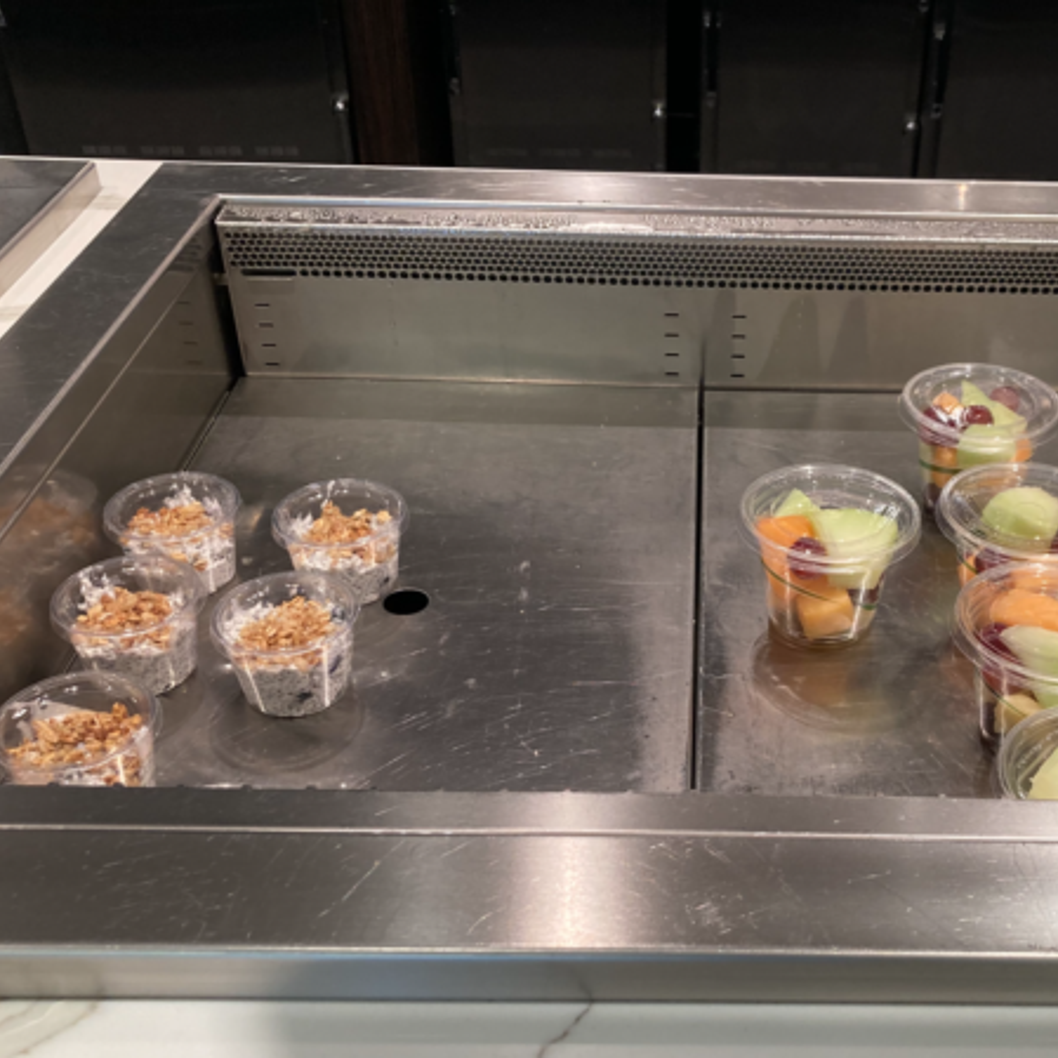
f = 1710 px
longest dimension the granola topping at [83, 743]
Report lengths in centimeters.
6.4
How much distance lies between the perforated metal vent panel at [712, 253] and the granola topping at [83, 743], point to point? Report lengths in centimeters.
46.6
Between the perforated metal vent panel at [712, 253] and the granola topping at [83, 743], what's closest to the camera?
granola topping
